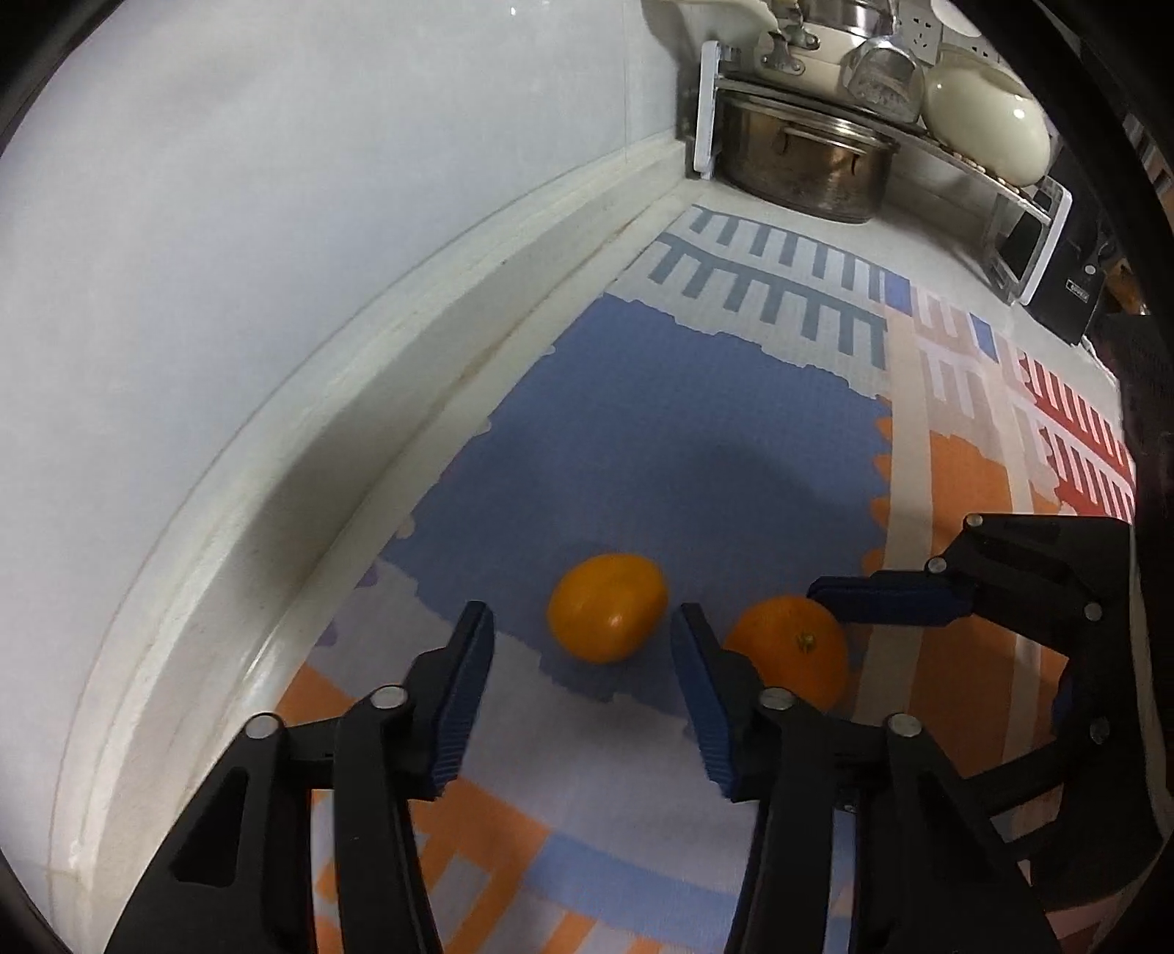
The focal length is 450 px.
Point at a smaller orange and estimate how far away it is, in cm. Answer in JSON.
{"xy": [607, 618], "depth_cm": 12.5}
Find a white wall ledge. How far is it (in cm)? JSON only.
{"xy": [352, 411], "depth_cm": 15.7}
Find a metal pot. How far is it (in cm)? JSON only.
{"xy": [803, 164], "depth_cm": 30.0}
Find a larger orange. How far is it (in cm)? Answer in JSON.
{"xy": [788, 657], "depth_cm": 10.9}
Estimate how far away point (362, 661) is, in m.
0.139
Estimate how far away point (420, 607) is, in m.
0.151
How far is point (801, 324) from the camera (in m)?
0.236
